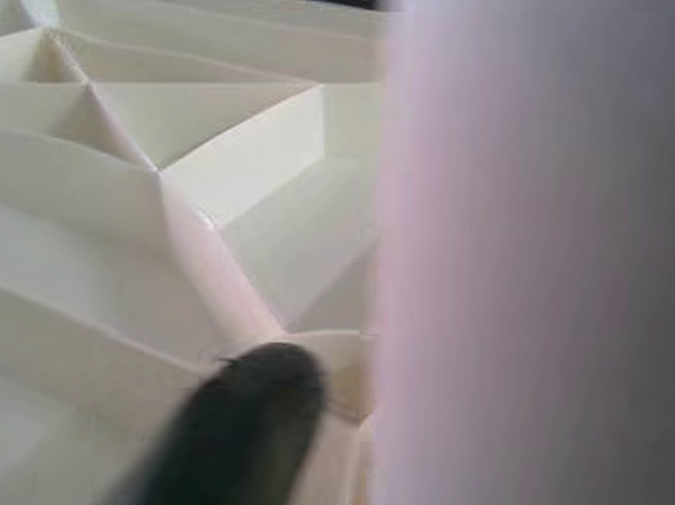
Question: I want to know how far the surface at (593, 76) is from the camera. In meters, please. Roughly is fine.
Answer: 0.06 m

Question: If I drew a straight line from the surface at (643, 364) to the surface at (593, 76), how long would it be? In meters, please. Roughly is fine.
Answer: 0.03 m

Question: what's the real distance the surface at (554, 203) to the surface at (165, 452)
In meters, please. Roughly is fine.
Answer: 0.05 m

Question: Give me the depth of the surface at (628, 151). In meters, please. Roughly is fine.
Answer: 0.06 m

Question: i need the depth for the surface at (165, 452)
In meters, please. Roughly is fine.
Answer: 0.07 m

